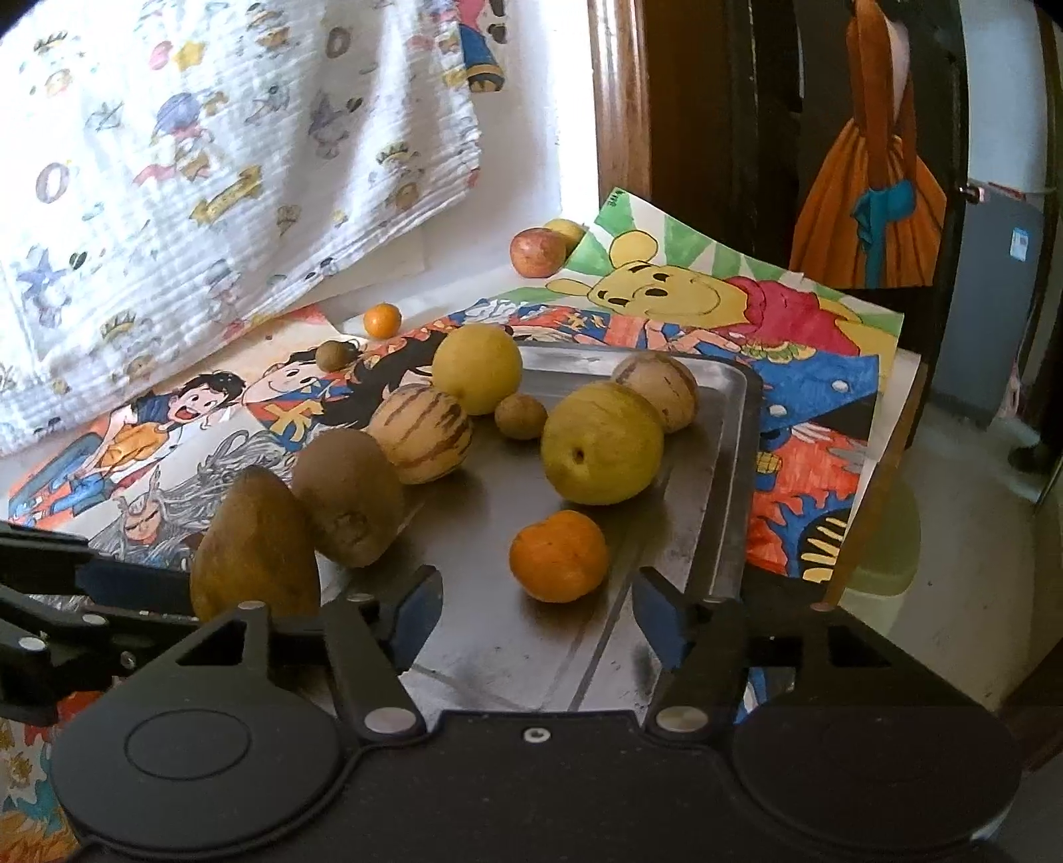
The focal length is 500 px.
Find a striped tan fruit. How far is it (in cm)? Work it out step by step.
Position in the image: (422, 429)
Opposite edges: (394, 390), (450, 471)
Size in the image = √((450 − 394)² + (471 − 390)²) = 98 px
Physical size ≈ 5.0 cm
Distance = focal length × physical size ÷ size in the image = 500 × 5.0 ÷ 98 = 25.5 cm
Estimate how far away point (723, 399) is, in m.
0.29
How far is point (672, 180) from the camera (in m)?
0.55
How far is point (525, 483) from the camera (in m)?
0.25
